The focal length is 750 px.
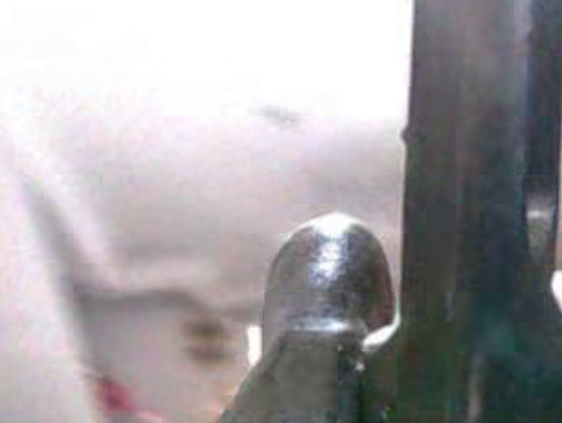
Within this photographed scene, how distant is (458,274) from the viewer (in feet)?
0.199

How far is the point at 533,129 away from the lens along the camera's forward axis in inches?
2.40

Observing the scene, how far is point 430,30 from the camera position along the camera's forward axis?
63 millimetres

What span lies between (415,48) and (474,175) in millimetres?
13

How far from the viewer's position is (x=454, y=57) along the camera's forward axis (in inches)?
2.42

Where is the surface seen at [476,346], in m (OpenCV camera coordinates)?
(0.016, 0.011, 0.059)

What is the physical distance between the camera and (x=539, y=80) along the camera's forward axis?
0.201 ft

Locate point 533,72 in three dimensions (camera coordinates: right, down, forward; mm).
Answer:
(21, -12, 61)

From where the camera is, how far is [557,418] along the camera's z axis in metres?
0.058

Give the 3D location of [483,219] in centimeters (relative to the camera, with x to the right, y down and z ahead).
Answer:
(1.7, 0.1, 6.0)

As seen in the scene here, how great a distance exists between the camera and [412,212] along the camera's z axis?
2.53 inches

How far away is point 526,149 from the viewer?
0.060 meters

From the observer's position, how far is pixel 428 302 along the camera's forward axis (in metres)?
0.062
